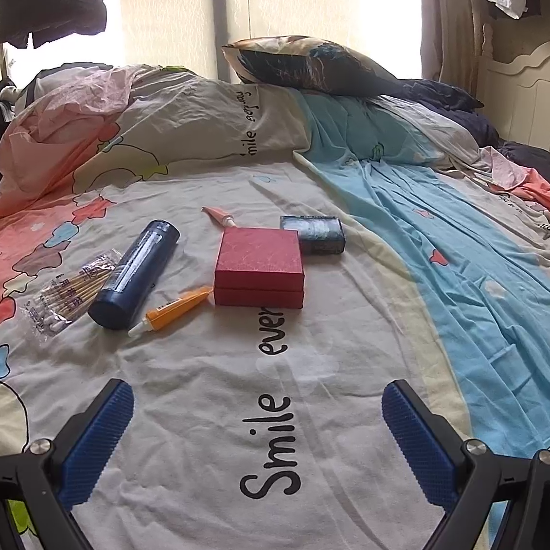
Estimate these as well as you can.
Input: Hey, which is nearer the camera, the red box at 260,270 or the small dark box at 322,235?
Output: red box
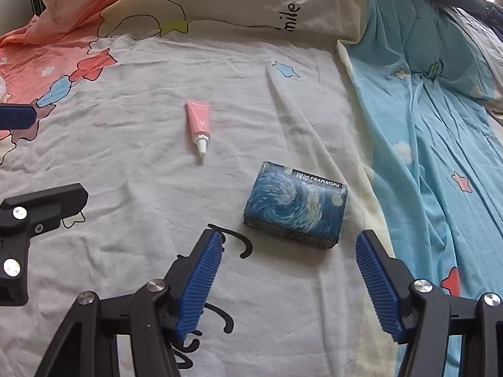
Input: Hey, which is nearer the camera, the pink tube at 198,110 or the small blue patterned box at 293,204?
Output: small blue patterned box
